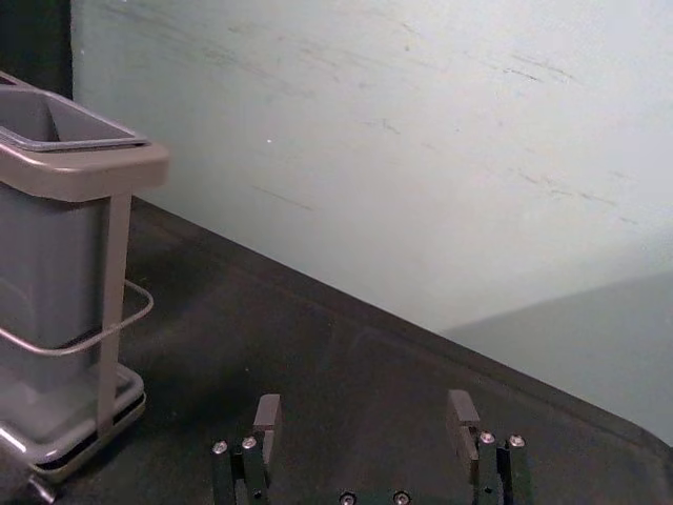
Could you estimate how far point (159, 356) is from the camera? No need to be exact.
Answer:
294 millimetres
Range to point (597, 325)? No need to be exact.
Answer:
674 millimetres
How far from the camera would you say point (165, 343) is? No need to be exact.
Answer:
305 millimetres
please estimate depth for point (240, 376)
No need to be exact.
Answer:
301 millimetres
